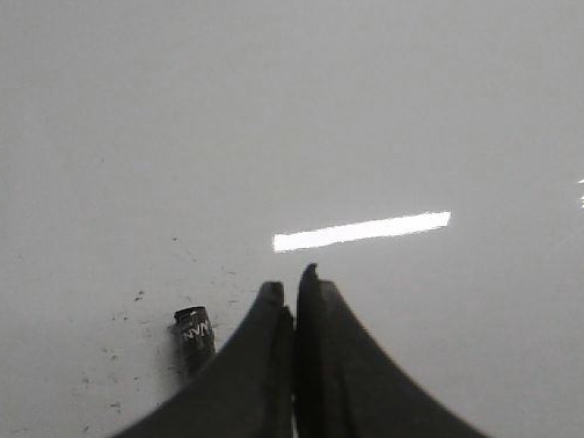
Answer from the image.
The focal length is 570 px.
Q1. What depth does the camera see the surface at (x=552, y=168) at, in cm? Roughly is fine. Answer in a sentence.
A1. The distance from the camera to the surface at (x=552, y=168) comes out to 40cm.

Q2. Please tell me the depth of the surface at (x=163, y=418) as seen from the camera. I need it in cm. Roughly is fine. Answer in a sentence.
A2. The surface at (x=163, y=418) is at a depth of 7cm.

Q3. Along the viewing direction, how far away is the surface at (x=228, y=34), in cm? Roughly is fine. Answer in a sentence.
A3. The z-distance from the camera to the surface at (x=228, y=34) is 39cm.

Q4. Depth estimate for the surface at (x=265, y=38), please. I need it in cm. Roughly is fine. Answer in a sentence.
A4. The photo places the surface at (x=265, y=38) at a depth of 39cm.

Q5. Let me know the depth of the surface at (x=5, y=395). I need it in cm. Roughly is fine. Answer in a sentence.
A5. From where the picture was taken, the surface at (x=5, y=395) is about 36cm away.

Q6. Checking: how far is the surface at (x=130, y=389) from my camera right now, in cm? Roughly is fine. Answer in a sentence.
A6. The z-distance from the camera to the surface at (x=130, y=389) is 36cm.

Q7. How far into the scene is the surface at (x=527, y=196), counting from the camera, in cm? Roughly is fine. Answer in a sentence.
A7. The camera sees the surface at (x=527, y=196) at a depth of 40cm.

